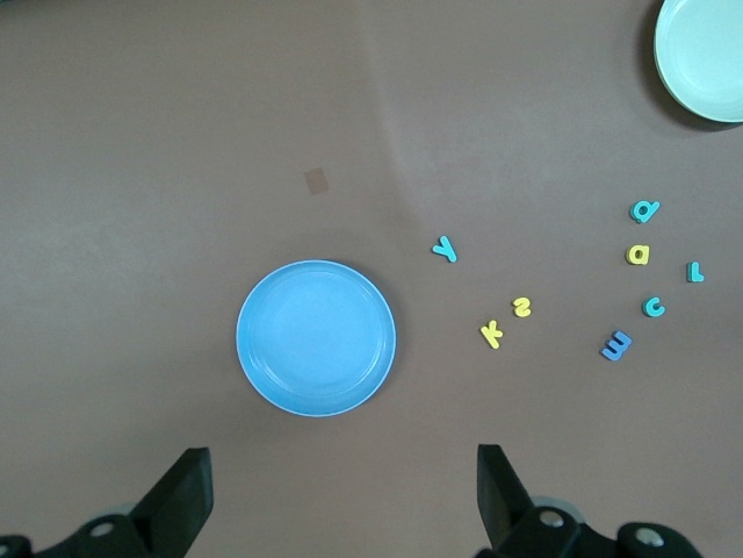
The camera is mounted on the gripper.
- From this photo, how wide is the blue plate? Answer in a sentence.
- I'd say 19.9 centimeters.
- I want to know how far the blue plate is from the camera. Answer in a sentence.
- I'd say 57.8 centimeters.
